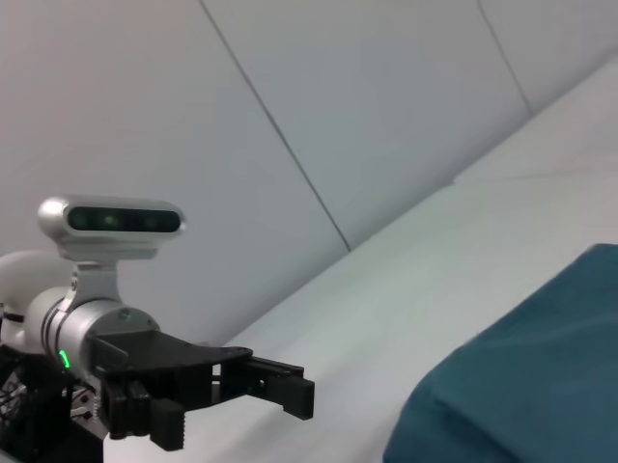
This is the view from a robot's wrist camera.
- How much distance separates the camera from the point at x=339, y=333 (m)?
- 0.610 metres.
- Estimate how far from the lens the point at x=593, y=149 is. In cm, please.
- 67.6 centimetres.
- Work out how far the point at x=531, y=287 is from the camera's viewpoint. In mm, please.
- 472 millimetres.
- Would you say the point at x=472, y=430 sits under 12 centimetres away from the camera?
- No.
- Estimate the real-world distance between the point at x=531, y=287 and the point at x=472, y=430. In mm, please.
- 211 millimetres.
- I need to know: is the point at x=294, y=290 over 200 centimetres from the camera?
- No.
